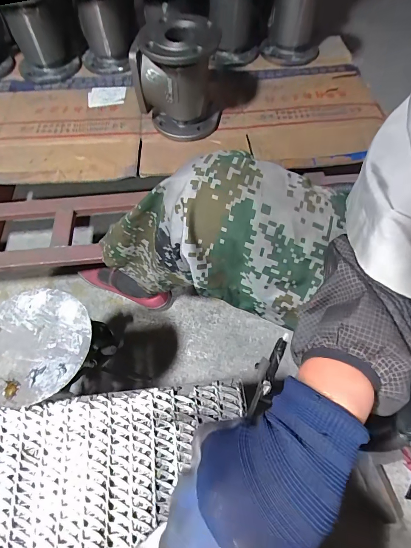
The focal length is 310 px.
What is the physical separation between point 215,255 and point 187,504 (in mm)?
218

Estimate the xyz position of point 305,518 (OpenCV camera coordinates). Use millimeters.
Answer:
(56, 137, 171)

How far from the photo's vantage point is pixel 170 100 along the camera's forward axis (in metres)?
0.719

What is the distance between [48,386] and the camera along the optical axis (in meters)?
0.403

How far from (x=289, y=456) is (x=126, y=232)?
354 millimetres

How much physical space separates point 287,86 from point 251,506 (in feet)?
3.329

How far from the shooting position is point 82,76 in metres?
0.885

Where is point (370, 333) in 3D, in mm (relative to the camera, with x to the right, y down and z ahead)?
(116, 41, 214)

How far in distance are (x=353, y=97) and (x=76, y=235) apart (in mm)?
820

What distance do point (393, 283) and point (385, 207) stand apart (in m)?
0.061

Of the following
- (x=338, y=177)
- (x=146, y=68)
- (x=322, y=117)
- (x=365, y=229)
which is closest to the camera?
(x=365, y=229)

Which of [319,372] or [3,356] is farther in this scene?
[3,356]

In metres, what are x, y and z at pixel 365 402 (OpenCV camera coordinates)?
(0.109, 0.088, 0.208)

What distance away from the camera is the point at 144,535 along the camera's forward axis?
368 millimetres

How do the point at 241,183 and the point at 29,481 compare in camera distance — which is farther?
the point at 29,481

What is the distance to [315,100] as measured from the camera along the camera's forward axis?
0.840m

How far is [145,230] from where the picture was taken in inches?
17.38

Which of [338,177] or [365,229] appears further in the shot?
[338,177]

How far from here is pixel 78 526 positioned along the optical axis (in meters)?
0.375

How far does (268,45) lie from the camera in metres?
0.862

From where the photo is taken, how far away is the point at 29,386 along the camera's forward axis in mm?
401

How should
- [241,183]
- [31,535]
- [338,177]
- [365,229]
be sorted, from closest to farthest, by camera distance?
1. [365,229]
2. [241,183]
3. [31,535]
4. [338,177]

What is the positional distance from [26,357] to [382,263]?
0.445 metres
